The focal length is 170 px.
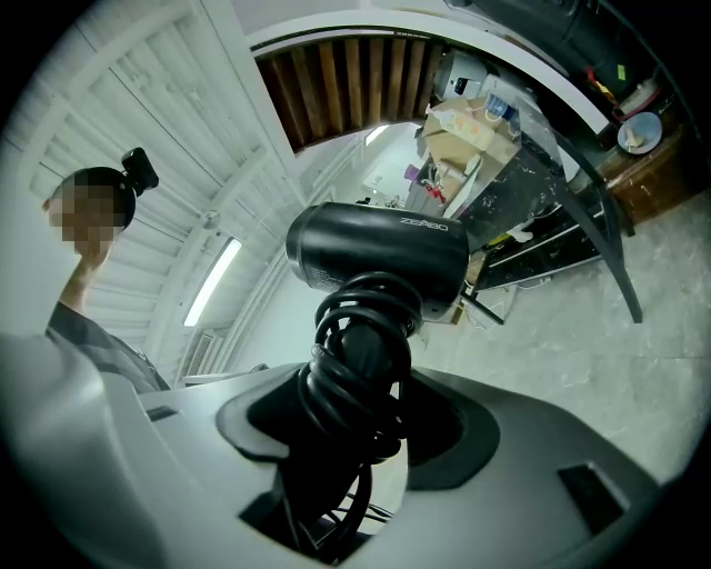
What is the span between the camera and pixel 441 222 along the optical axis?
0.321 ft

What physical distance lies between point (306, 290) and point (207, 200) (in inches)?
76.36

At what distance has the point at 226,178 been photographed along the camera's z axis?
1410 millimetres

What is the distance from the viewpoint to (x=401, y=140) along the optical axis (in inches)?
130.65

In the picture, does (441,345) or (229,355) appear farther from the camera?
(229,355)

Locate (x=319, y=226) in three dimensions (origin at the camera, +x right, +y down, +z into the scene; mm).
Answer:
(-23, -37, 106)

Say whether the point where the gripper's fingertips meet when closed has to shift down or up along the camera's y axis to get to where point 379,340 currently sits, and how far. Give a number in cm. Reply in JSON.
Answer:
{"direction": "up", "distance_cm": 2.3}

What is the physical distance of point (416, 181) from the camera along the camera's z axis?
46.84 inches

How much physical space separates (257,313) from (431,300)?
3280mm

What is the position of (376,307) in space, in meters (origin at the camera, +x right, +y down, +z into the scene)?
(0.012, 0.014, 0.092)

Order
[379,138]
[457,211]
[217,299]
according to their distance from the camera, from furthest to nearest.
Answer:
[379,138] → [217,299] → [457,211]

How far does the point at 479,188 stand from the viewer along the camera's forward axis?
397mm

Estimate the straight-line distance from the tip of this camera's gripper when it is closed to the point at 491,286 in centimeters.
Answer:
115.9

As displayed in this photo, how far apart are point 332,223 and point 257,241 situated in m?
2.76

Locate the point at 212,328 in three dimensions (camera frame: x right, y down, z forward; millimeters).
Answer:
(-2280, 733, 2189)

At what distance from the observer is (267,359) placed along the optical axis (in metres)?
2.61

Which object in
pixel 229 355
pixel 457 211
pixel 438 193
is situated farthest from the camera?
pixel 229 355

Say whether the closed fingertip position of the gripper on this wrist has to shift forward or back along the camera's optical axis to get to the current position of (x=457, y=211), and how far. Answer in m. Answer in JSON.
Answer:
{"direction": "forward", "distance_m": 0.445}

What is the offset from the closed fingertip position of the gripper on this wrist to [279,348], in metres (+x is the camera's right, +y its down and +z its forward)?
(-1.271, 1.067, 2.523)

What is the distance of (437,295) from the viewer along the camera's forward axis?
9.9cm

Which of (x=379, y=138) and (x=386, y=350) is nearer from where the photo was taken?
(x=386, y=350)

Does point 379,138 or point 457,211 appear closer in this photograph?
point 457,211

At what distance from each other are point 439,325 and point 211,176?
321.4 centimetres

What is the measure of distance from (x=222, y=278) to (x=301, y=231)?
266.5cm

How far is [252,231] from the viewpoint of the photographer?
2.17 meters

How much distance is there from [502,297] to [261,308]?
3.39m

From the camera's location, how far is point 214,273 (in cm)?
153.2
